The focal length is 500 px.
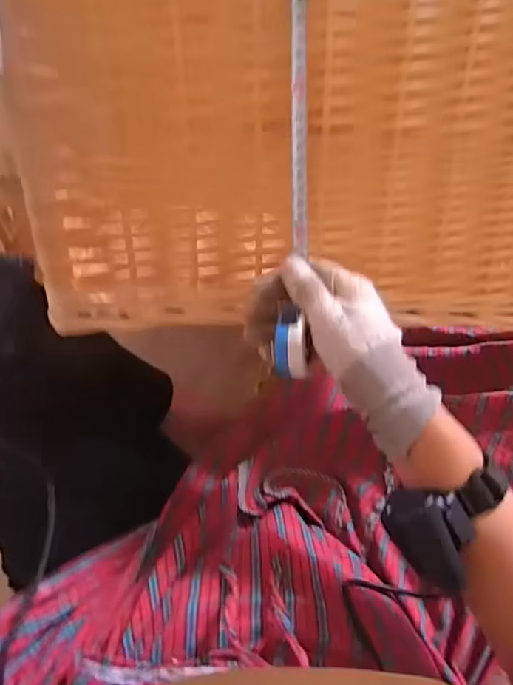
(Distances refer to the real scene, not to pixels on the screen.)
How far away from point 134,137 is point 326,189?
0.151 meters

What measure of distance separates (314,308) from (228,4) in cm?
21.4

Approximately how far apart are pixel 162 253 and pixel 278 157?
4.76 inches

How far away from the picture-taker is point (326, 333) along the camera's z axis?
352 mm

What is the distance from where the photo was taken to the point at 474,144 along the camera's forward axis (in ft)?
1.308

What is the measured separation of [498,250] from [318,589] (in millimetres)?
325

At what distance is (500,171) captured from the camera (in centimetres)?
41.0

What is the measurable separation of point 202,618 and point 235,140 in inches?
13.92

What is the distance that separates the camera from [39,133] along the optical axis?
36.6cm

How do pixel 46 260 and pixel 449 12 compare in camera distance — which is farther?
pixel 46 260

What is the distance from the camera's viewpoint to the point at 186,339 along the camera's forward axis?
84.8 cm

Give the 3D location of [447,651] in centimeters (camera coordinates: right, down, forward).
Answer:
(17.2, 27.6, 44.0)

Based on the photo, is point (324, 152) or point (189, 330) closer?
point (324, 152)

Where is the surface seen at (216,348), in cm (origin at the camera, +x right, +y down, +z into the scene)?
(-6.4, 0.9, 86.0)

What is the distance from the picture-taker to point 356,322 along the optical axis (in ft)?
1.117

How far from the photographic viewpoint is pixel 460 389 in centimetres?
60.1

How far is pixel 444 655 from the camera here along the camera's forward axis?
438 millimetres

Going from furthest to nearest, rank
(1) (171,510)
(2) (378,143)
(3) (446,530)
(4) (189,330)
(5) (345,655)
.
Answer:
(4) (189,330), (1) (171,510), (2) (378,143), (5) (345,655), (3) (446,530)

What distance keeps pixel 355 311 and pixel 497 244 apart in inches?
7.15

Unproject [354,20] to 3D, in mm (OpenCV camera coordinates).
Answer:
(70, -225, 351)

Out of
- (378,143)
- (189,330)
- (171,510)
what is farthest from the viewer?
(189,330)

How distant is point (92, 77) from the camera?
1.167 feet

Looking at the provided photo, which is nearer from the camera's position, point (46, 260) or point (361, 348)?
point (361, 348)
